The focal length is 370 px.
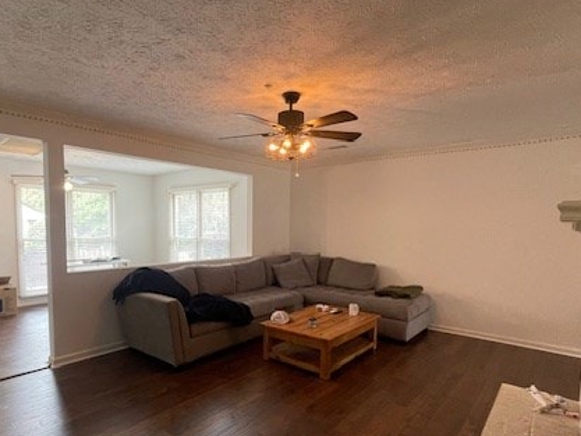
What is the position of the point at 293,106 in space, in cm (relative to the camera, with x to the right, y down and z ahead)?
(-1, -94, 329)

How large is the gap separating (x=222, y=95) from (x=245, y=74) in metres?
0.46

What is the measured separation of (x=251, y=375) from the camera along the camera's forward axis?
10.8 feet

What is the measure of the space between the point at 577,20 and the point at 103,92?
9.85 ft

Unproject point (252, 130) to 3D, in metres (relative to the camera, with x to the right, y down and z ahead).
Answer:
(-0.46, -0.97, 4.23)

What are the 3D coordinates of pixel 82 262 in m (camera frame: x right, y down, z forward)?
(-3.97, 0.85, 6.52)

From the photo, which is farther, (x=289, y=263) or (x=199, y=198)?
(x=199, y=198)

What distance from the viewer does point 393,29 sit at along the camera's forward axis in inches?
83.7

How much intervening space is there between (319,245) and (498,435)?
13.6 feet

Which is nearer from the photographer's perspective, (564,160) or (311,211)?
(564,160)

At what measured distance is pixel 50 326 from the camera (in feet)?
10.8

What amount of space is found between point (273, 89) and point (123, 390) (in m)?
2.74

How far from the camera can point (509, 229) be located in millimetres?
4656

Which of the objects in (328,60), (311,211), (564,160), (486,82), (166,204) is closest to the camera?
(328,60)

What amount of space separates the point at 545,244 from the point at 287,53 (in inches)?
149

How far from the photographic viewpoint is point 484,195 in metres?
4.81

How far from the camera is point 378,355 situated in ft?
13.0

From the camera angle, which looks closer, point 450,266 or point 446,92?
point 446,92

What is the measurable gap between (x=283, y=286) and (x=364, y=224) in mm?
1534

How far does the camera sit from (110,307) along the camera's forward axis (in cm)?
380

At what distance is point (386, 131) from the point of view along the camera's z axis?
4.30 m

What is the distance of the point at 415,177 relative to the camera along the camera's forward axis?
17.4ft

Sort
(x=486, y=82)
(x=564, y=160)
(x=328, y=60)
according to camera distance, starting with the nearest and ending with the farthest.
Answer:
(x=328, y=60) < (x=486, y=82) < (x=564, y=160)
